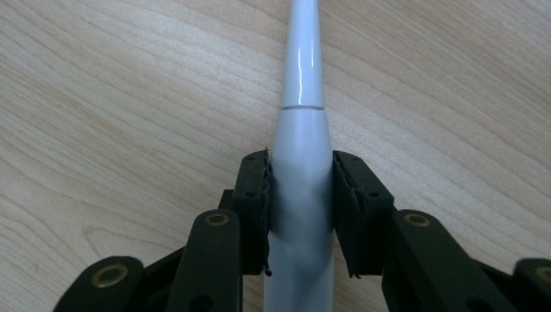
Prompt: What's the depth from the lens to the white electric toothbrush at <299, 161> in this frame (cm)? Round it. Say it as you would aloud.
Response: nine centimetres

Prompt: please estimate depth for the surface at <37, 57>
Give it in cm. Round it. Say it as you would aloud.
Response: twelve centimetres

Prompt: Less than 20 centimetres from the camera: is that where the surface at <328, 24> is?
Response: yes

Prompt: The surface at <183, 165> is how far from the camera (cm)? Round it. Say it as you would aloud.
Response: twelve centimetres

